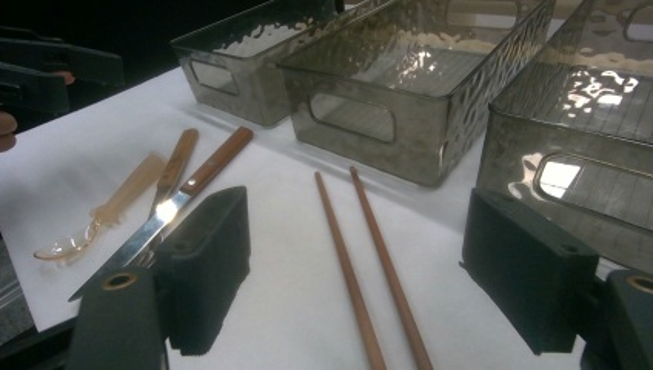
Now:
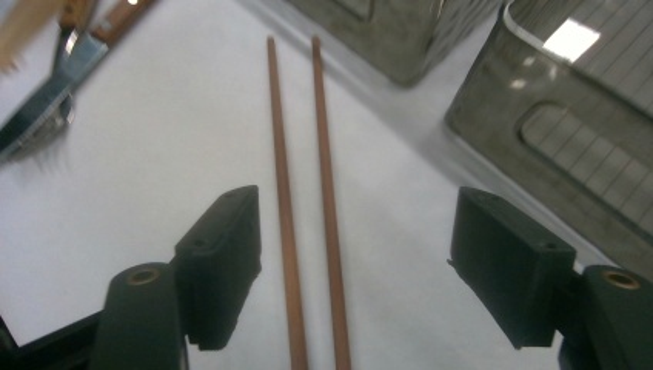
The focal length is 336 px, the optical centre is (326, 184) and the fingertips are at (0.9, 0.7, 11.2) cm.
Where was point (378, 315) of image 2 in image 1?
out of view
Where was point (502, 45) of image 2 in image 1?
[500, 127]
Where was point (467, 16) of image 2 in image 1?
[465, 132]
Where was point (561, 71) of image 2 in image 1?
[555, 129]
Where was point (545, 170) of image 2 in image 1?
[568, 211]
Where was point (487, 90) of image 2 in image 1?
[498, 162]
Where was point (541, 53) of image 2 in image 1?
[536, 124]
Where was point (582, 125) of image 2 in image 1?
[601, 163]
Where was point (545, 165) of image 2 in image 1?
[567, 207]
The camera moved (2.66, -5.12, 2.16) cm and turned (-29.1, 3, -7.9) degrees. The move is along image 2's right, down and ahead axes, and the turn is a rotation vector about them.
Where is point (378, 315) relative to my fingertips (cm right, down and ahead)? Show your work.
Match in image 1: out of view, so can't triangulate
Estimated depth ≈ 16.4 cm
Right of the camera = (x − centre x) × depth / focal length = (378 − 326) × 16.4 / 336 = 2.5 cm
Down from the camera = (y − centre y) × depth / focal length = (315 − 184) × 16.4 / 336 = 6.4 cm
Offset = (right, down, depth) − fingertips = (2.5, 6.4, 16.4) − (0.9, 0.7, 11.2) = (1.6, 5.7, 5.2) cm
If I closed now, would that point be between the fingertips? no
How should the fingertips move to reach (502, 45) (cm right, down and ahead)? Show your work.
Match in image 1: (500, 127)
Lens distortion: small
Without the rotation = (500, 127) rotated by (29.1, -3, 7.9) degrees = (536, -47)
Disparity in y = -47 − 45 = -92 px
Pixels from centre = -47 − 184 = -231 px
Depth = (focal length × move down − pixels from centre × move ahead) / disparity = (336 × (-5.12) − (-231) × 2.16) / (-92) = (-1720.32 − (-498.96)) / (-92) = -1221.36 / (-92) = 13.3 cm
Right of the camera ≈ 7.1 cm
Down from the camera ≈ -5.6 cm
Offset = (right, down, depth) − fingertips = (7.1, -5.6, 13.3) − (0.9, 0.7, 11.2) = (6.2, -6.3, 2.1) cm
If I closed now, would that point be between the fingertips? no
